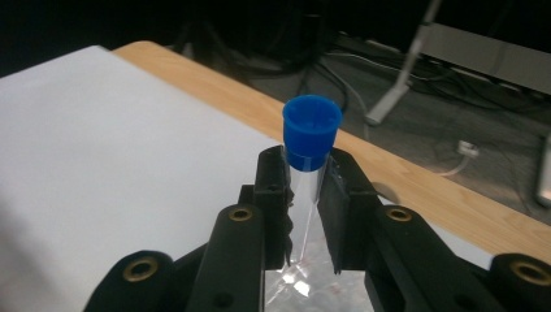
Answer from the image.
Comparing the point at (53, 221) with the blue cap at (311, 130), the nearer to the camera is the blue cap at (311, 130).
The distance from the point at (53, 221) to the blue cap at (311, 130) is 312mm.
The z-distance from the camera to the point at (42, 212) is 278mm.
